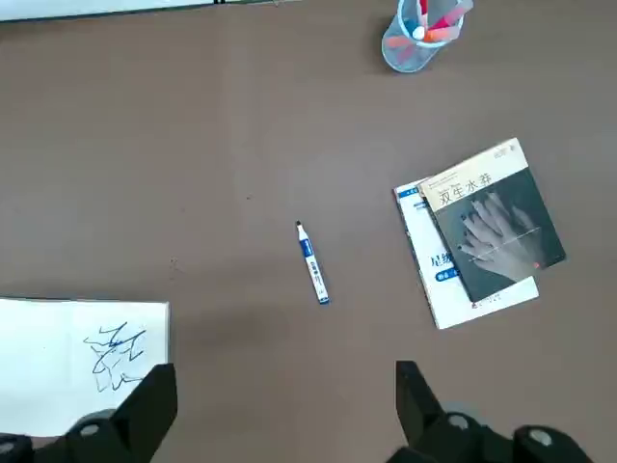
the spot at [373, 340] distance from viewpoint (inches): 23.7
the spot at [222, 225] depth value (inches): 23.2
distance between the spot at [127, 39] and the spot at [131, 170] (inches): 8.0
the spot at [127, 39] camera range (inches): 22.7
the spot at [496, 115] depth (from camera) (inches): 23.6
